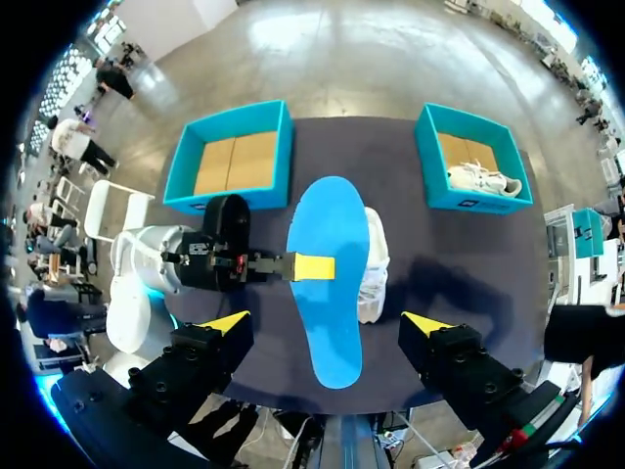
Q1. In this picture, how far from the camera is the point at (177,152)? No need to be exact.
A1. about 53 cm

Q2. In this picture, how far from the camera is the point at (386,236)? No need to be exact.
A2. about 54 cm

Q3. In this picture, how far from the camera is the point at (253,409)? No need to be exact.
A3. about 108 cm

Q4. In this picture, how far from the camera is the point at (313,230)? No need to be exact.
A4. about 22 cm

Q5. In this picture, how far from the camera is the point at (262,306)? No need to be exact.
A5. about 55 cm

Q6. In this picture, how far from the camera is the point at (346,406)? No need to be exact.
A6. about 46 cm

